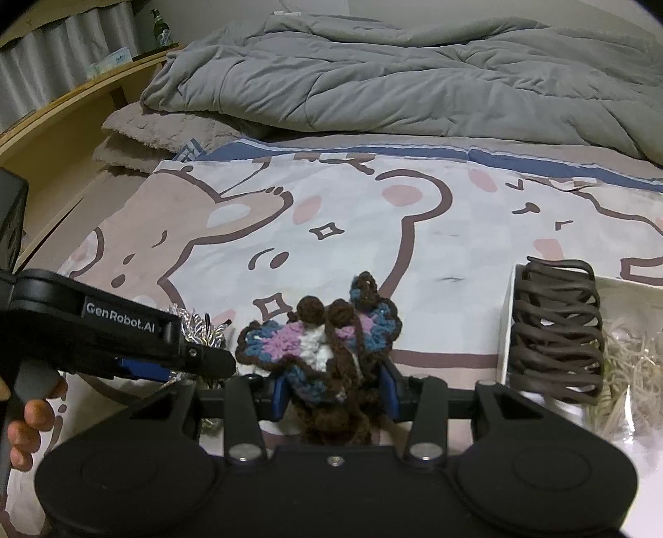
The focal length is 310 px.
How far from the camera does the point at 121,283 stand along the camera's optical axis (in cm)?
32.3

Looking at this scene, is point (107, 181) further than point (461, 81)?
Yes

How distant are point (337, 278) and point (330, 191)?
0.141 meters

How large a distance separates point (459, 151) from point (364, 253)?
271mm

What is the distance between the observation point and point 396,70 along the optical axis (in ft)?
1.669

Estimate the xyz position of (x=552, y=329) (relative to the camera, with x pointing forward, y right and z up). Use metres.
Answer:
(0.141, 0.118, -0.023)

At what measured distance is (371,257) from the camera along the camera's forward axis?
0.269 m

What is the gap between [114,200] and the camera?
1.808ft

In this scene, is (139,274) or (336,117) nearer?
(139,274)

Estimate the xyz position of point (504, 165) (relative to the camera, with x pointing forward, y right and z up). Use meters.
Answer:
(0.358, 0.230, 0.170)

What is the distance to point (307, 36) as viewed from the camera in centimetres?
61.6

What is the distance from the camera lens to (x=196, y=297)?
27.6cm

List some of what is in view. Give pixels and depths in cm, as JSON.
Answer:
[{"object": "bed sheet", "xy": [436, 255], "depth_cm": 25.7}, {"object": "white box", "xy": [508, 323], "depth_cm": 14.8}]

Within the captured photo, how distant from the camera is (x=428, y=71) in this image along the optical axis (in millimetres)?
484

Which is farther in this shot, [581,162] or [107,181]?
[107,181]

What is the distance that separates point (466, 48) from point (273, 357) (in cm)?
85.8

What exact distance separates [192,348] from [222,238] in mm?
222

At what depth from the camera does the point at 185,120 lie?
544 mm
